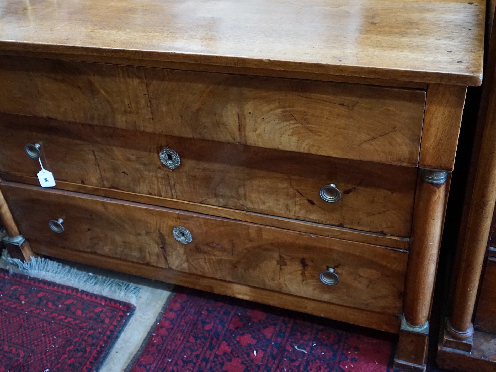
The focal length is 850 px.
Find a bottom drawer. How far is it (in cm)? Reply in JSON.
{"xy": [213, 247], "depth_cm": 205.7}
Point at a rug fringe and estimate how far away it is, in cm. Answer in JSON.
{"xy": [71, 277], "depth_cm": 233.5}
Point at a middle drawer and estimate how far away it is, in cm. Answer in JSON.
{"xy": [209, 173], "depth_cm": 192.9}
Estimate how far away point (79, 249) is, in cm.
225.6
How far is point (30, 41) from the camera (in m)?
1.808
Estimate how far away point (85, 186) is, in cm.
209.3
